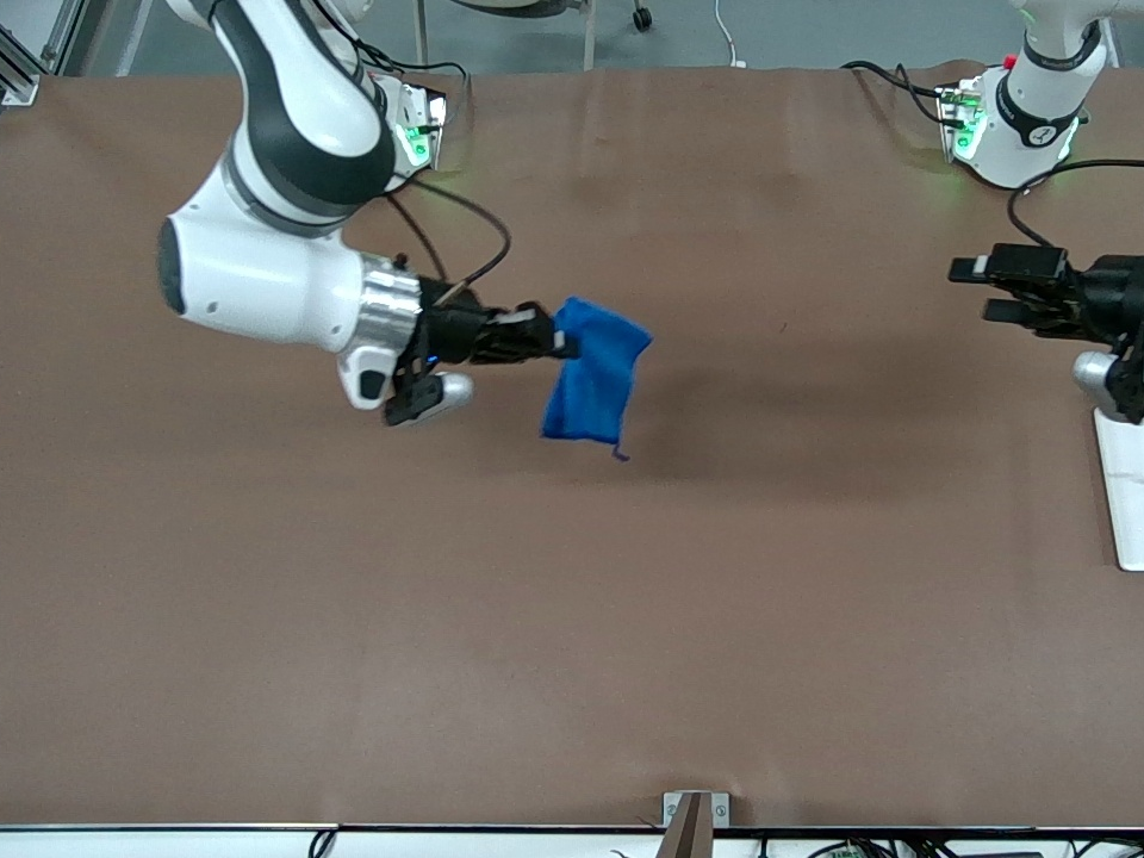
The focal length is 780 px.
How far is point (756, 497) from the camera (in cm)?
110.9
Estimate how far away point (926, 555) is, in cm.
107.5
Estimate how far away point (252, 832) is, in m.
0.974
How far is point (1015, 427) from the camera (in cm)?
114.0
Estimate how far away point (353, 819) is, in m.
0.973
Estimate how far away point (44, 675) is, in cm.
103.6
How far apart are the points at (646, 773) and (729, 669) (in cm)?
16.7
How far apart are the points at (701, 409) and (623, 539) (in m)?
0.222
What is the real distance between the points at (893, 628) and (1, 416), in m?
1.347
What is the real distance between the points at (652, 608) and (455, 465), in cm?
35.9
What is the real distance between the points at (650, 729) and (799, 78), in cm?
110.0
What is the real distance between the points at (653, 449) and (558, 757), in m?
0.427
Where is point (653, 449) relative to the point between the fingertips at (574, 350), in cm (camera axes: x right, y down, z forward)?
7.0, 11.3, 30.1
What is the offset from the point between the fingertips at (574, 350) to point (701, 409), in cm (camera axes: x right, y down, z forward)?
13.9, 5.3, 32.9
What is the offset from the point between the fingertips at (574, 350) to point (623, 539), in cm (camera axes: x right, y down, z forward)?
2.9, 23.8, 27.3
